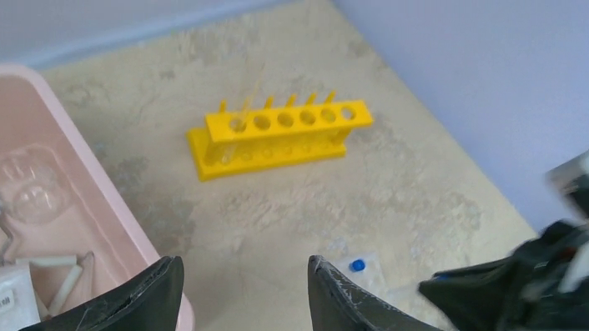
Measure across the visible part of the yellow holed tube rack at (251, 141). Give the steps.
True size ≈ 24.9 cm
Opposite edges: (189, 145), (370, 113)
Apparent size = sqrt((370 - 189)^2 + (145 - 113)^2) = 184 px
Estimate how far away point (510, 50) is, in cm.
54.5
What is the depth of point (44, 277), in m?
0.371
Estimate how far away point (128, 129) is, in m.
0.477
